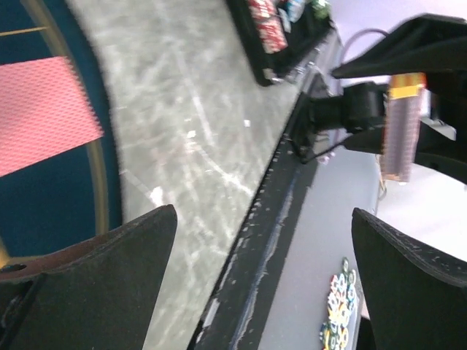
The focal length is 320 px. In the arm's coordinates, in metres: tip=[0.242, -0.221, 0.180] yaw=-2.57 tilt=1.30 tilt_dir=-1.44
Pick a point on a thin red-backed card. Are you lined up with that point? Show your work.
Thin red-backed card: at (31, 120)
Spot straight below the gripper: (83, 218)
Error right in the image ≈ -0.043 m
Error up in the image ≈ 0.063 m
Image right, in the arm's axes = (cos(yaw), sin(yaw)) = (cos(-2.57), sin(-2.57)) = (-0.841, -0.541)
Image up, in the arm's axes = (-sin(yaw), cos(yaw)) = (0.541, -0.841)
Move = error right × image right + error up × image up = -0.043 × (-0.841, -0.541) + 0.063 × (0.541, -0.841) = (0.070, -0.030) m
Target = tip + move = (0.242, -0.221) + (0.070, -0.030) = (0.312, -0.251) m
Distance to move = √(0.070² + (-0.030)²) = 0.076 m
Lined up (within 0.02 m)? 0.076 ≥ 0.02, so no
